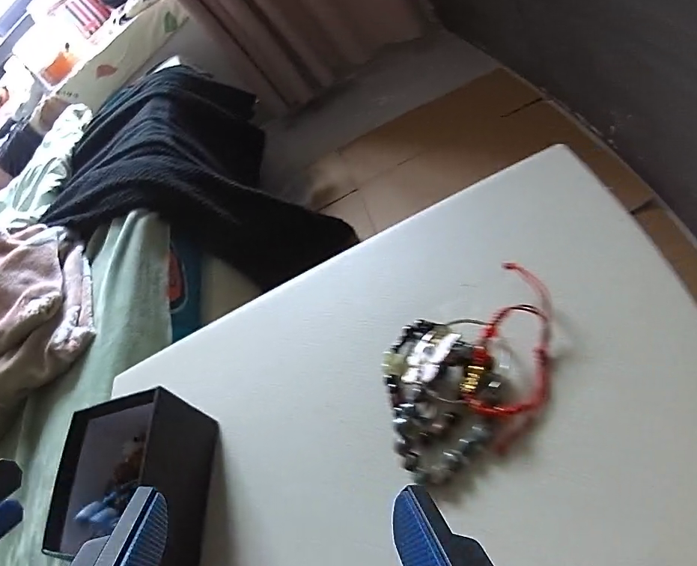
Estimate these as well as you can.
Quick one: depth of the spot at pixel (266, 2), in inches? Roughly is fine. -> 48
the spot at pixel (352, 255) vs the spot at pixel (140, 323), which is further away -> spot at pixel (140, 323)
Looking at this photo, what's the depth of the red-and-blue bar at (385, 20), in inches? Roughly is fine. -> not found
